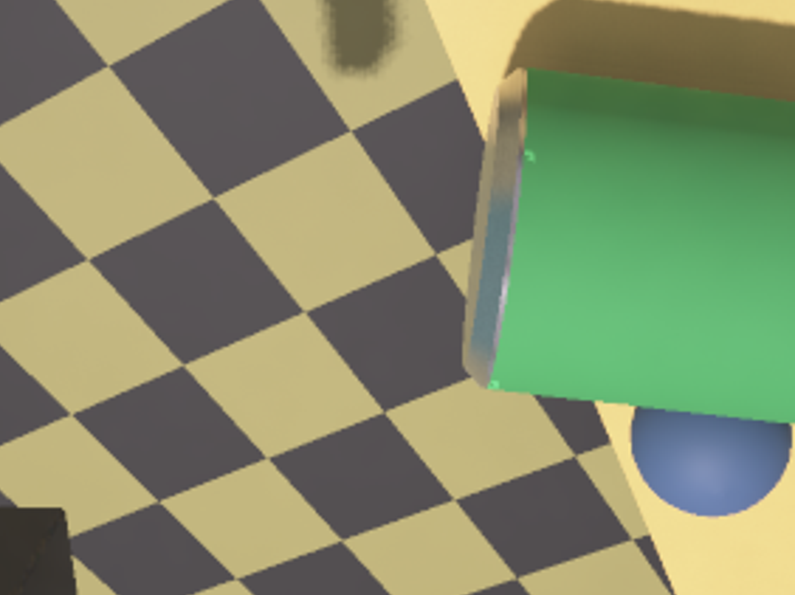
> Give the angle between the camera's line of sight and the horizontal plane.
52 degrees
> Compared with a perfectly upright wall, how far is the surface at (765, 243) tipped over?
50 degrees
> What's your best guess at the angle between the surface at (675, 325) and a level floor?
9 degrees
